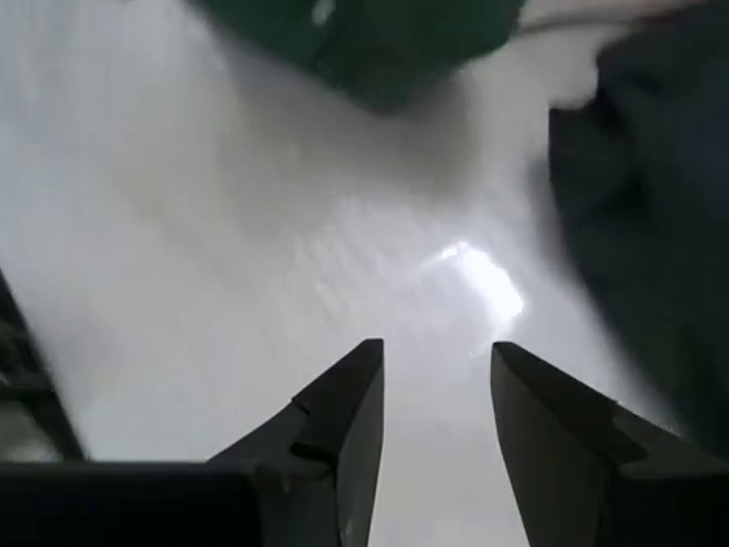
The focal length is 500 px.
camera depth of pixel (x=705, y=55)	264 millimetres
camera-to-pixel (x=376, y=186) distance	386 millimetres
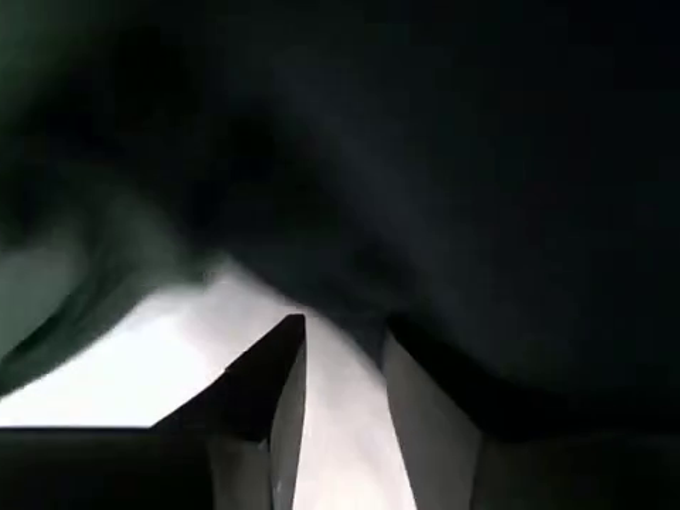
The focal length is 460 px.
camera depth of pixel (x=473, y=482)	64 millimetres
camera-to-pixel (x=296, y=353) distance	82 millimetres
